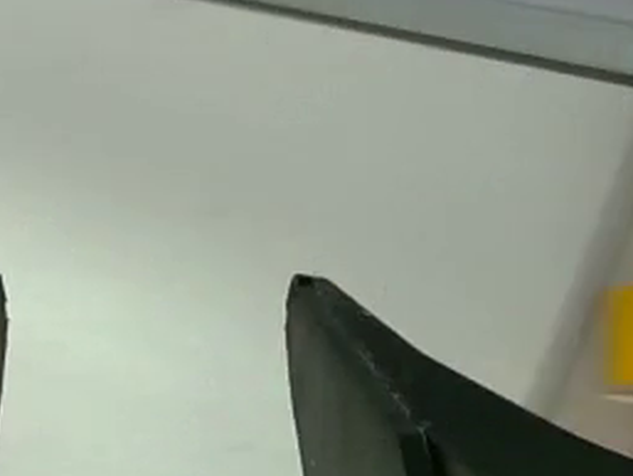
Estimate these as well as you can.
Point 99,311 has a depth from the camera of 0.38 m.
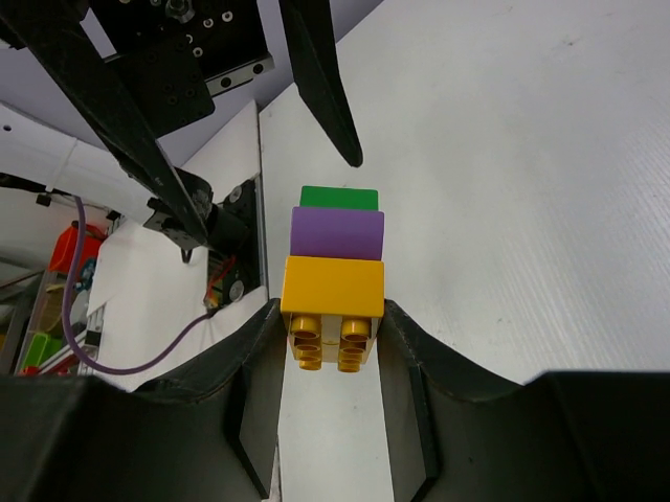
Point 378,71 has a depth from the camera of 0.55 m.
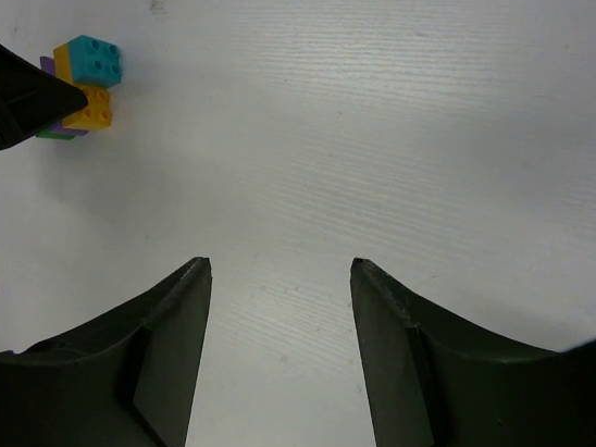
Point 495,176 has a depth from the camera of 0.22 m.
